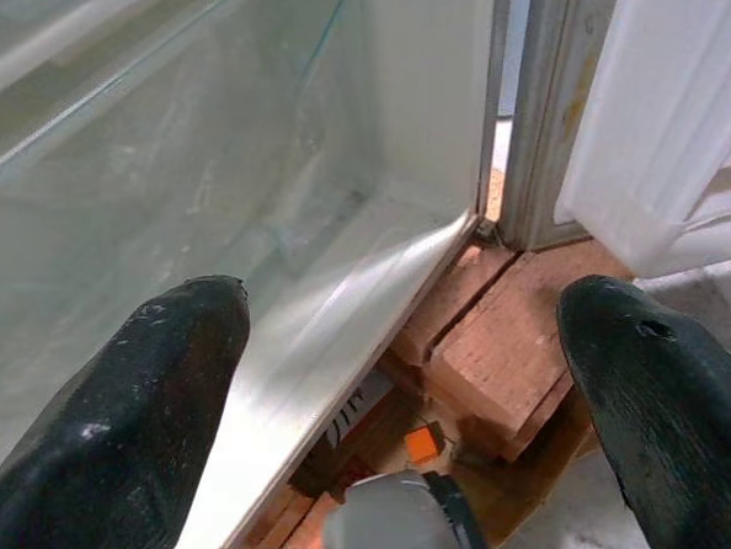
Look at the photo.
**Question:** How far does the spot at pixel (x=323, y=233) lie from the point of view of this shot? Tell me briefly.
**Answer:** From the viewpoint of this photo, the spot at pixel (x=323, y=233) is 430 mm away.

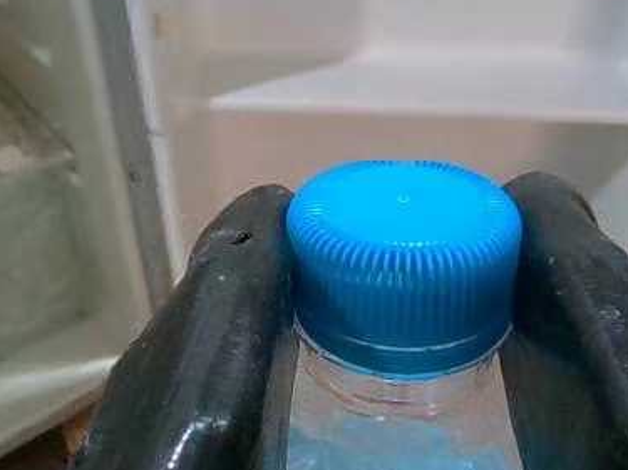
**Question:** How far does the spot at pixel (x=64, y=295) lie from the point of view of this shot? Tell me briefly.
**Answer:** From the viewpoint of this photo, the spot at pixel (x=64, y=295) is 774 mm away.

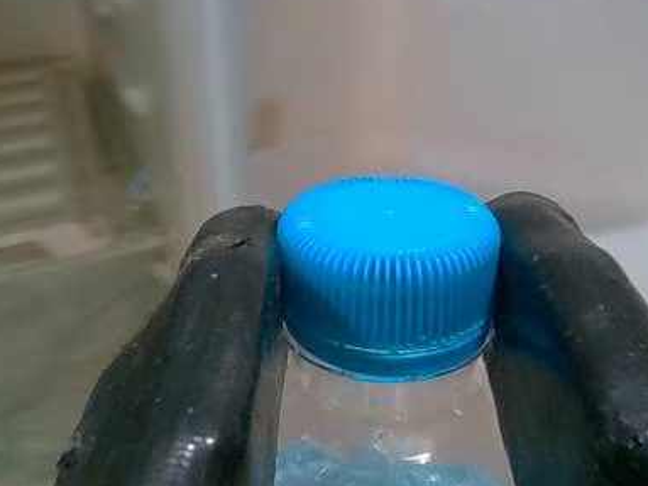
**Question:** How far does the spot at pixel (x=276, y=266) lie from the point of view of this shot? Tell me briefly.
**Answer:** From the viewpoint of this photo, the spot at pixel (x=276, y=266) is 82 mm away.

